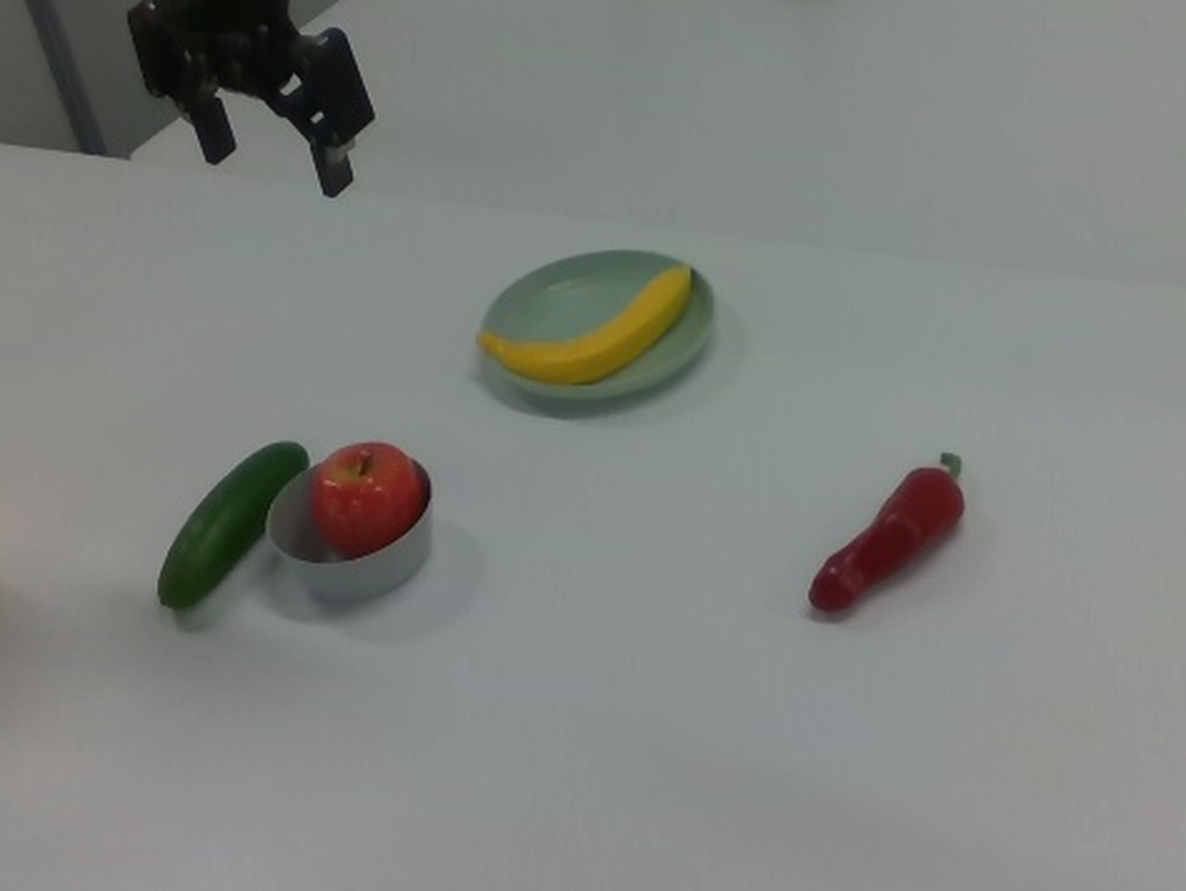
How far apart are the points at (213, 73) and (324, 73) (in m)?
0.087
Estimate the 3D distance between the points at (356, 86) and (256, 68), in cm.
5.6
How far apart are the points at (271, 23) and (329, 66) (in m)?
0.039
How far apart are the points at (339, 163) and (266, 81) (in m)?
0.063
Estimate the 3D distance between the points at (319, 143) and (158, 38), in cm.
11.7
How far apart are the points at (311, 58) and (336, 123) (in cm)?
4.1
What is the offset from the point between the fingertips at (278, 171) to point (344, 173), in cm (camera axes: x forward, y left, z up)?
-3.7, -4.5, -0.4
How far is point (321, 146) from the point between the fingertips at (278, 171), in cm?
6.1
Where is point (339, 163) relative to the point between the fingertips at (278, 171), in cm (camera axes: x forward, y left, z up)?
-4.3, -4.3, 0.1
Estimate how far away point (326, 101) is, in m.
0.831
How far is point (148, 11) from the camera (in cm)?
87.4
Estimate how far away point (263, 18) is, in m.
0.819
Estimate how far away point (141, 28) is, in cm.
87.7
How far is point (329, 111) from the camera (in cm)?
83.5
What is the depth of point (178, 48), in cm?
90.1
